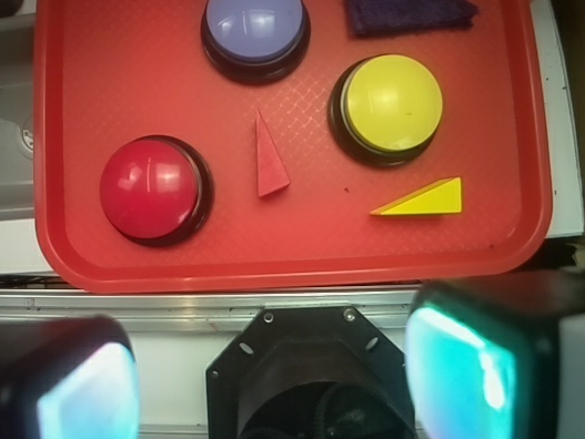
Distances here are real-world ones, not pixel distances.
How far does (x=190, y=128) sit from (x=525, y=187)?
28.1 centimetres

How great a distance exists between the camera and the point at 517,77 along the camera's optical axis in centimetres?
30.1

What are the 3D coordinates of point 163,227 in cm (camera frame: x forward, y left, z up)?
(26.4, 9.4, -0.6)

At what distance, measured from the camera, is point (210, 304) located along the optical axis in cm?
28.7

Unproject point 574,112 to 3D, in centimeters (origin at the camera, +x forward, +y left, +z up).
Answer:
(32.4, -26.1, 9.8)

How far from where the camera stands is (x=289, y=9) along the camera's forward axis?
0.868 feet

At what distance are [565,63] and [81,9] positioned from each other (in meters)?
0.43

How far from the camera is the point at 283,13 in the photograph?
0.26 meters

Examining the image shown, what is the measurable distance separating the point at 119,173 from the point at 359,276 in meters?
0.19

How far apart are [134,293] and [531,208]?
32.8cm

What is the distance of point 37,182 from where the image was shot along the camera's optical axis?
0.888 ft

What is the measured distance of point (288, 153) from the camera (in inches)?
11.55

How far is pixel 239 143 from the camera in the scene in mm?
292

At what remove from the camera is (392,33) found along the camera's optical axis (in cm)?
29.8

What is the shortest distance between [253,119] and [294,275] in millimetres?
129

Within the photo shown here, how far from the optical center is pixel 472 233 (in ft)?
0.99

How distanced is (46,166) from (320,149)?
21.7 cm

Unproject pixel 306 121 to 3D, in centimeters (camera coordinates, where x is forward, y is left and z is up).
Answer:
(29.5, -1.2, 7.9)
